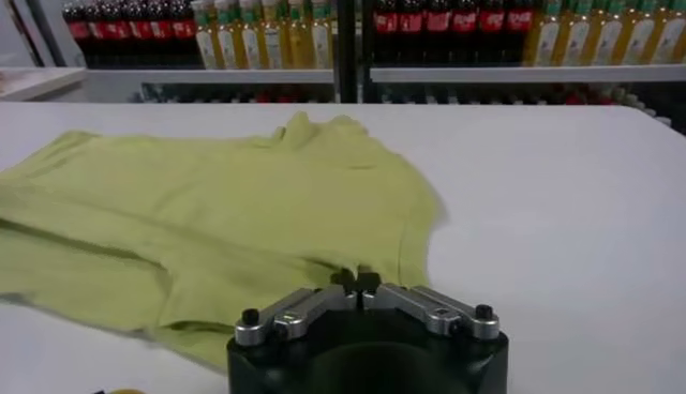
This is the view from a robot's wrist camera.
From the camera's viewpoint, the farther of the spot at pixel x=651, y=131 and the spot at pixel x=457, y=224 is the spot at pixel x=651, y=131.
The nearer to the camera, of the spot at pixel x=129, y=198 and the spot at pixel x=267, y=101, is the spot at pixel x=129, y=198.
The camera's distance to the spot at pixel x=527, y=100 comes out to 46.8 inches.
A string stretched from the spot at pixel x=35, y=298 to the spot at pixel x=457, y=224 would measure 13.9 inches.
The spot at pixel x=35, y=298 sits 10.6 inches from the camera.
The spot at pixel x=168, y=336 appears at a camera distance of 9.2 inches.
